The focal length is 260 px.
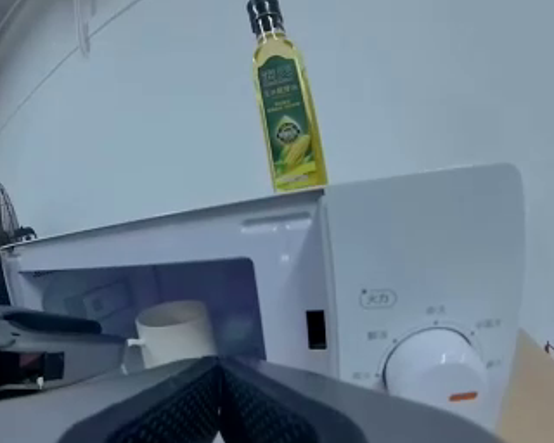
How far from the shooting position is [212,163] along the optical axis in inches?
35.24

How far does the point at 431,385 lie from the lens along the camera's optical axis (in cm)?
8.2

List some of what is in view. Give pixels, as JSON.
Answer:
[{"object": "cup", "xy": [173, 331]}]

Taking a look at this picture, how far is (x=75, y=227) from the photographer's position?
1139 millimetres

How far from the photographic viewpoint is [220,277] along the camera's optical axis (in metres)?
0.435

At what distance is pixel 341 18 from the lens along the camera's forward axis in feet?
2.394

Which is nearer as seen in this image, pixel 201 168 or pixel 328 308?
pixel 328 308

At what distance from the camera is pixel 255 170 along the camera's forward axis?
85.7 cm

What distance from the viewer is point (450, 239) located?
9.1cm

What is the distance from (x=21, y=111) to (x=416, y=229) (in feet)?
7.536

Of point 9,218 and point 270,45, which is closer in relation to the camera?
point 270,45

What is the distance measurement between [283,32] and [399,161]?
2.033 ft

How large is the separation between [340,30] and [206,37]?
19.21 inches

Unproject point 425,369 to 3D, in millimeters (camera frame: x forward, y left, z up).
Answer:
(84, -55, -52)

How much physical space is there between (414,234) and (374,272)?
20mm

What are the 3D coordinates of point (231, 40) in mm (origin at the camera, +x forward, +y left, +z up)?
(832, 144, 658)

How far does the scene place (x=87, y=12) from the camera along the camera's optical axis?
1022 mm

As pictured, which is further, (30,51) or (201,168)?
(30,51)
